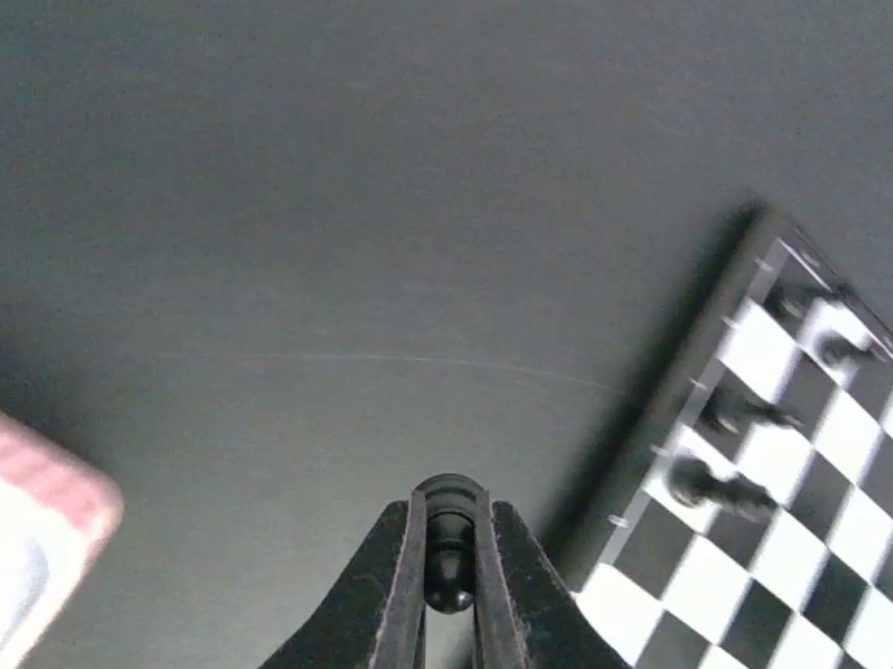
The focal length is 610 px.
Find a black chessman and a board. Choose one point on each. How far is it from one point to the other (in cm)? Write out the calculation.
Black chessman: pixel (691, 481), depth ~ 23.7 cm
Board: pixel (816, 596), depth ~ 26.0 cm
Difference in the image plane ~ 8.5 cm
Depth difference = 26.0 - 23.7 = 2.3 cm
Total distance = sqrt(difference in the image plane**2 + depth difference**2) = sqrt(8.5**2 + 2.3**2) = 8.8 cm
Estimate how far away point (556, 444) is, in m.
0.239
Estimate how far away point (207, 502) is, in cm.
19.6
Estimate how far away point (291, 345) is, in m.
0.208
